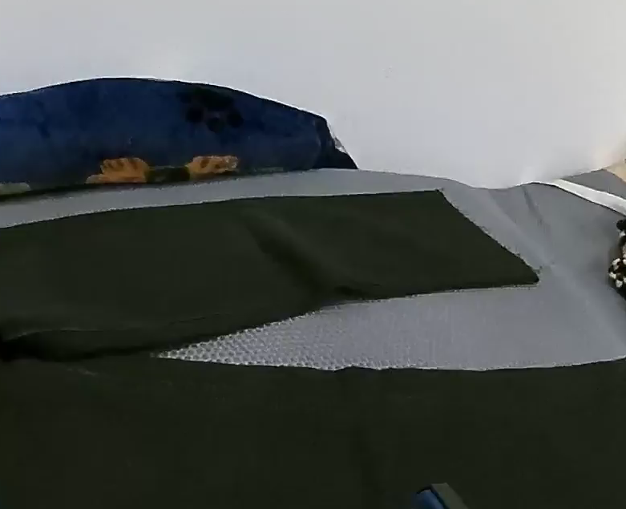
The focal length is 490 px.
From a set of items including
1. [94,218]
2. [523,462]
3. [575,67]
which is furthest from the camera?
[575,67]

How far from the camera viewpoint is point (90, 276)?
1.175 feet

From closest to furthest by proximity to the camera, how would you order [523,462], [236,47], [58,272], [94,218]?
1. [523,462]
2. [58,272]
3. [94,218]
4. [236,47]

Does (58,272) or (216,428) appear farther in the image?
(58,272)

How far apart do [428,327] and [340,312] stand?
0.074 metres

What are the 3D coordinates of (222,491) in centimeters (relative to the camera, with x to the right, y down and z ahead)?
(-4.2, 11.8, 22.3)

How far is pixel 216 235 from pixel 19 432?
25.6 cm

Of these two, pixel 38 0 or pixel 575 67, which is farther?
pixel 575 67

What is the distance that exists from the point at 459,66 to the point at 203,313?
0.556m

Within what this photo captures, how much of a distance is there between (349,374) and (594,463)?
18.8cm

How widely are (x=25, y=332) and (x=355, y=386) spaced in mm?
217

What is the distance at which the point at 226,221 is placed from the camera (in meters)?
0.465

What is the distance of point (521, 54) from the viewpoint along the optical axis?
69.2 centimetres

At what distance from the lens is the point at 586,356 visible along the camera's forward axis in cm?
39.8

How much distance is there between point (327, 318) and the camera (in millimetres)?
377

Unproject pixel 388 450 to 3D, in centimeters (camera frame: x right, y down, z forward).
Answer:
(4.7, 10.9, 26.5)

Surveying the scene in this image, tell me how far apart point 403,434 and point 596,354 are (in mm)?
252

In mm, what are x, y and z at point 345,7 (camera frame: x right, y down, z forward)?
(58, -326, 594)

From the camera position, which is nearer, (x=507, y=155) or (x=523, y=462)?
(x=523, y=462)

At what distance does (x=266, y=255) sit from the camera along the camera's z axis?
16.56 inches

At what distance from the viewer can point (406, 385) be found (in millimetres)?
310

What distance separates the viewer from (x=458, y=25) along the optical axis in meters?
0.645

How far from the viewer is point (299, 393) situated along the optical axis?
0.291 metres
